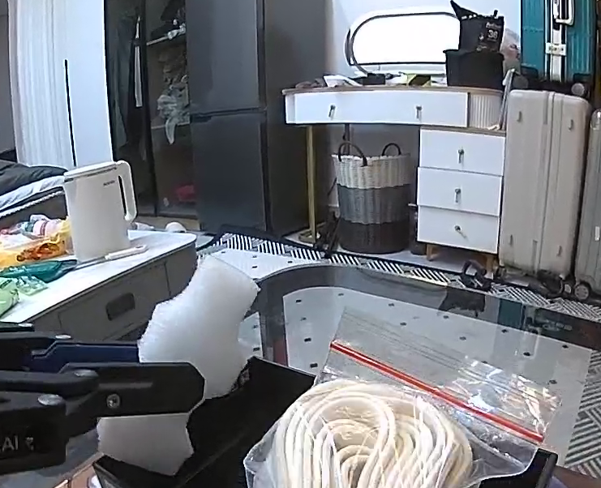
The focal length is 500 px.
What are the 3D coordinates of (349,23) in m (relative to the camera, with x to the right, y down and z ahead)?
(0.219, -1.173, 2.415)

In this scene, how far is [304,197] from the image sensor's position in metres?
2.538

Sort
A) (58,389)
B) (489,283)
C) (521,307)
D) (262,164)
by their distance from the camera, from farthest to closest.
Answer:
(262,164) > (489,283) > (521,307) > (58,389)

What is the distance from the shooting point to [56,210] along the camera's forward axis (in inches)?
70.25

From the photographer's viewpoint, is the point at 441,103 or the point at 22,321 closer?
the point at 22,321

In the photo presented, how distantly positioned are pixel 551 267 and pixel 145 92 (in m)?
2.391

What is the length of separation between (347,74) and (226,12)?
2.238 feet

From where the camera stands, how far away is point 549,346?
1.523ft

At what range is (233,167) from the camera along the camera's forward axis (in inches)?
97.41

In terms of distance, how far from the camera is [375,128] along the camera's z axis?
2507 millimetres

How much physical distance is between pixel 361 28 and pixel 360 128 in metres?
0.533

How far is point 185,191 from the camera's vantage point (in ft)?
9.303

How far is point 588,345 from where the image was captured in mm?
456

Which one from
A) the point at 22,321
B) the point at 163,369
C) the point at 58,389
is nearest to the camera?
the point at 58,389

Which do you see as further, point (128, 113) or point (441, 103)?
point (128, 113)

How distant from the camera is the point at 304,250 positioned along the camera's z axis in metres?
2.302

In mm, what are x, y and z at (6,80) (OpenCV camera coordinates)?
(-2515, -1594, 3631)

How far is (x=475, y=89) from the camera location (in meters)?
1.774

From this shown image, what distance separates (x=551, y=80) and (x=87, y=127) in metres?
2.813

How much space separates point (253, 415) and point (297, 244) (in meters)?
2.088

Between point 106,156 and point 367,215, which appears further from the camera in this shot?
point 106,156

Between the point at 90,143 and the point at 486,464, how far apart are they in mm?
3506

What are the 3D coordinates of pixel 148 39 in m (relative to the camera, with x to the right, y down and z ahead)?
(-0.905, -1.269, 2.713)
